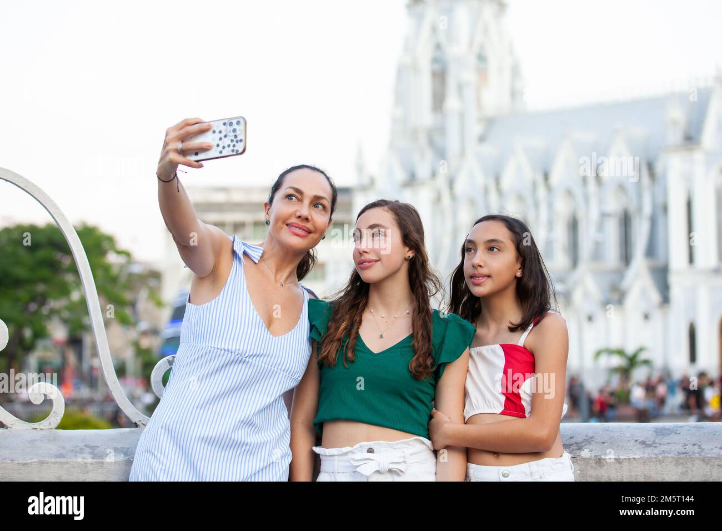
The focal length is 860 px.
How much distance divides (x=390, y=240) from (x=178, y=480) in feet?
3.48

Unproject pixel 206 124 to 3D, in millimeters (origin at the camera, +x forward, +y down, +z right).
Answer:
(2637, -432, -471)

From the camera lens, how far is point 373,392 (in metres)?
2.84

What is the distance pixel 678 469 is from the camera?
2.98 m

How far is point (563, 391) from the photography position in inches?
113

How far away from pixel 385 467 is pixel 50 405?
24.0 m

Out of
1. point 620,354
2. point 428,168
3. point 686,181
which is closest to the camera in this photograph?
point 620,354

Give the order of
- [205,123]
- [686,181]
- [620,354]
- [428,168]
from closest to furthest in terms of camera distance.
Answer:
[205,123] → [620,354] → [686,181] → [428,168]

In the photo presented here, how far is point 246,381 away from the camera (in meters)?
2.73

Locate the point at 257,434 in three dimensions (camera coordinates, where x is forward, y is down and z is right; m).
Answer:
(2.73, 0.53, -0.33)

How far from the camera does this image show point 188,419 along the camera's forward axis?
2686mm

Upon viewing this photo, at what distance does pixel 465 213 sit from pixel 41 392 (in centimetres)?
4047

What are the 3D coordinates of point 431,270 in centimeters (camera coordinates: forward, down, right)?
(311, 2, 26)

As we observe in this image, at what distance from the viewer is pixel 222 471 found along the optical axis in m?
2.67

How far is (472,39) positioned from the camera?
4703cm

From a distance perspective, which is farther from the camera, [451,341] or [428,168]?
[428,168]

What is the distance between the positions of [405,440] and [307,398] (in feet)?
1.30

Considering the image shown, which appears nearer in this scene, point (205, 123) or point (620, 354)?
point (205, 123)

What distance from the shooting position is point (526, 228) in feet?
10.3

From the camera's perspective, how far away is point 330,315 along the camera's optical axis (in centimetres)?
301

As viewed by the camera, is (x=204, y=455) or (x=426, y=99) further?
(x=426, y=99)
